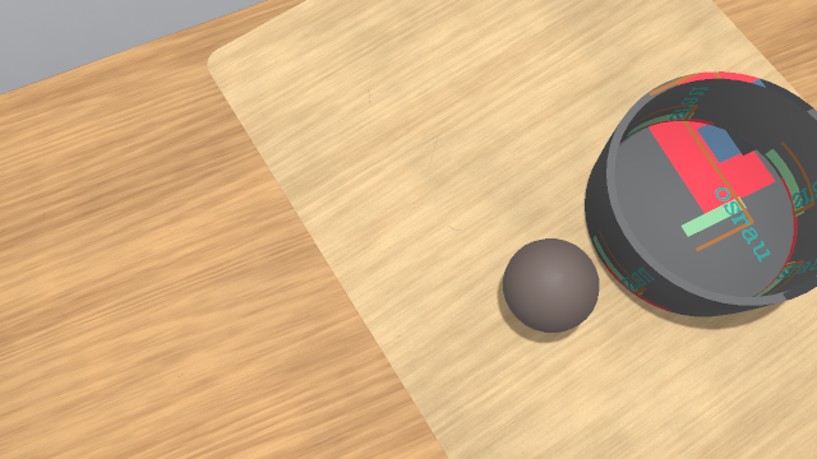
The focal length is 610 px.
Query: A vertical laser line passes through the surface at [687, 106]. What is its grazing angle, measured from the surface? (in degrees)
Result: About 2°
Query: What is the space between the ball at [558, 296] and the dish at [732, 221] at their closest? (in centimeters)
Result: About 1.2 cm
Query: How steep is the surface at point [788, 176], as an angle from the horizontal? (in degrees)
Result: About 86°
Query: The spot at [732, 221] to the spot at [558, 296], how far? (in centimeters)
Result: About 11.3 cm
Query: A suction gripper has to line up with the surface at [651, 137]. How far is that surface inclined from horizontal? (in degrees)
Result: About 0°
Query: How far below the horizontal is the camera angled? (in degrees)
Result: About 74°
